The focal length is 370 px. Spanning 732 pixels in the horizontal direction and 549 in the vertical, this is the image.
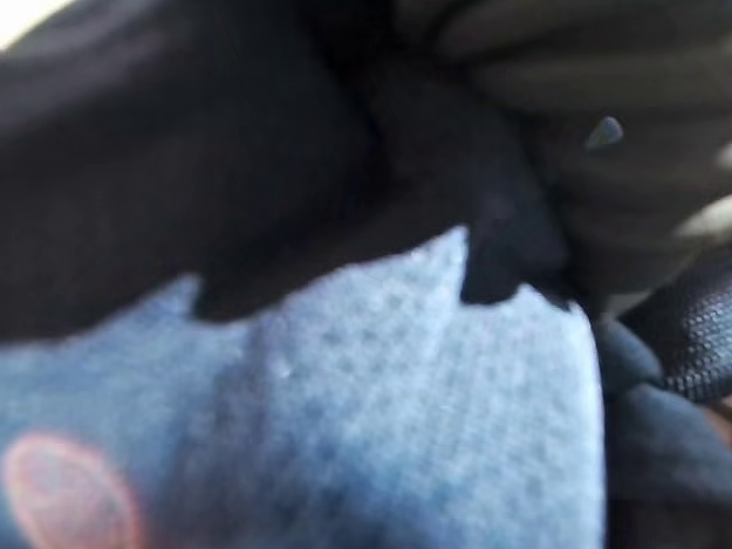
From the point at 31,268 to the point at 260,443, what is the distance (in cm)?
6.2

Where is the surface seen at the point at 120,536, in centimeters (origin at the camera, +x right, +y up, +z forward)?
(-4.7, -5.0, 6.8)

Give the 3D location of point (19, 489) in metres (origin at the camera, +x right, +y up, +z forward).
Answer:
(-0.067, -0.042, 0.069)

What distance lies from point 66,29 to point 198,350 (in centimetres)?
7.4

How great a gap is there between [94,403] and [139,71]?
7.1 cm

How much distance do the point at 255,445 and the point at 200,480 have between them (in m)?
0.012

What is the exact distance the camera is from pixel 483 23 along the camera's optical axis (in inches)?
2.60

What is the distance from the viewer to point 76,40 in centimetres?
8.2

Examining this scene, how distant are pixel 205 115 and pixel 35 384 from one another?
67mm

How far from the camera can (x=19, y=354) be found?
77 millimetres

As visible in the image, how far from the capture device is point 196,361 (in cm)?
8.0

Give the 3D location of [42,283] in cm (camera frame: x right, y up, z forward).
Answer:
(-7.0, -0.2, 8.1)

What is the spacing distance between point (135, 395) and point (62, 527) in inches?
1.03

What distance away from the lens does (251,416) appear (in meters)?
0.076

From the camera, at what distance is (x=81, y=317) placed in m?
0.082

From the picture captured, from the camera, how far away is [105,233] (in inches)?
3.28

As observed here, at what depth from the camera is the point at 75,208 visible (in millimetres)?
83

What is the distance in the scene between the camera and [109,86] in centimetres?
8.2
